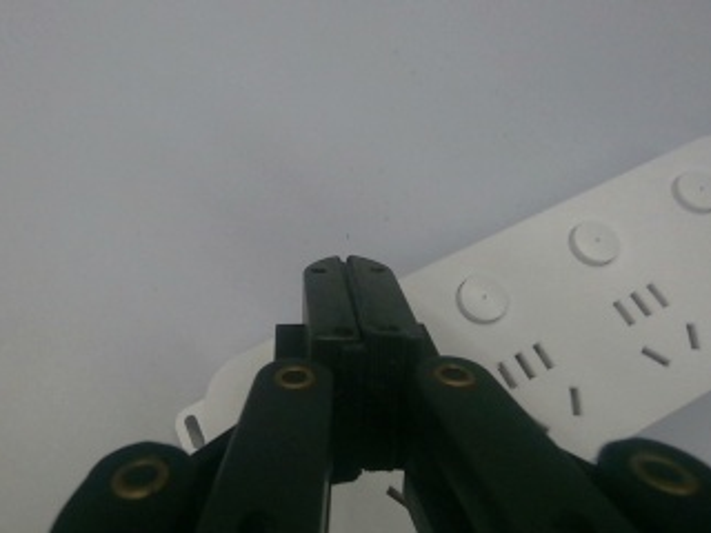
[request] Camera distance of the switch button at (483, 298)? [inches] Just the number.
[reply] 5.6
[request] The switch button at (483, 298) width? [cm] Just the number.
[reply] 1.5
